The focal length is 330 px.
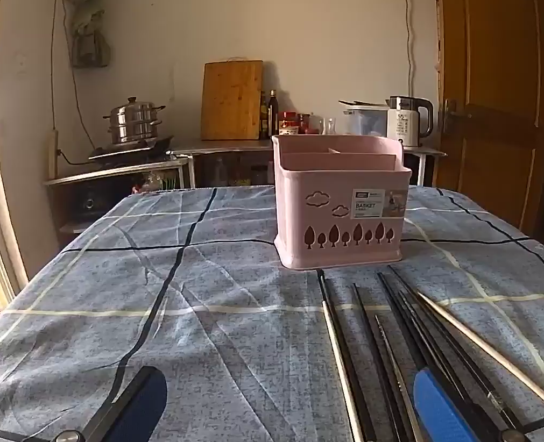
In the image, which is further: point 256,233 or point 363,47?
point 363,47

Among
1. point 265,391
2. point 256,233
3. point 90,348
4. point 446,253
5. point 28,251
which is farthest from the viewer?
point 28,251

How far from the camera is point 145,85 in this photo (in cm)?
165.8

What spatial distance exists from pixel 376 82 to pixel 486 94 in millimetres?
601

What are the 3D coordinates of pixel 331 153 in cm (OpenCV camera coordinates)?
(6.8, -8.0, 37.7)

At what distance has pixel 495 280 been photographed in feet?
1.028

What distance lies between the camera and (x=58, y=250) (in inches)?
55.84

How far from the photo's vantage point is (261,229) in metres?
0.466

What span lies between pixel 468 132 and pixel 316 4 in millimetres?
1041

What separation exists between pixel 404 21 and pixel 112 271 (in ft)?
6.333

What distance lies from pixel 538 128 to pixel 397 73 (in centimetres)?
86.2

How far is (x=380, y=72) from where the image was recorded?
1.645 m

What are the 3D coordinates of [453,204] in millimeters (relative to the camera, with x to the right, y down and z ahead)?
(371, -47, 611)

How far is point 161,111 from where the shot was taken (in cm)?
170.6

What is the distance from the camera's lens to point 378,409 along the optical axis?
0.176m

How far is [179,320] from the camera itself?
0.894ft

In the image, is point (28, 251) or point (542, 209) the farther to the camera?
point (542, 209)
